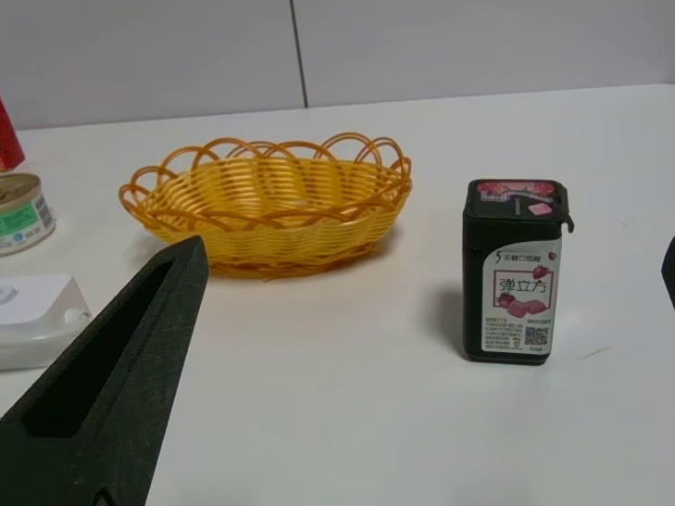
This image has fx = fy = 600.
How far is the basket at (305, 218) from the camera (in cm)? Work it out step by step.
True size ~ 17.5 cm
Opposite edges: (129, 213), (405, 201)
Size in the image = sqrt((405 - 129)**2 + (213 - 201)**2) = 276 px
Depth = focal length * true size / size in the image = 600 * 17.5 / 276 = 38.0 cm
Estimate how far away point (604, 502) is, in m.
0.24
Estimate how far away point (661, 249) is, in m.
0.38
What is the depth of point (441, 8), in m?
0.59
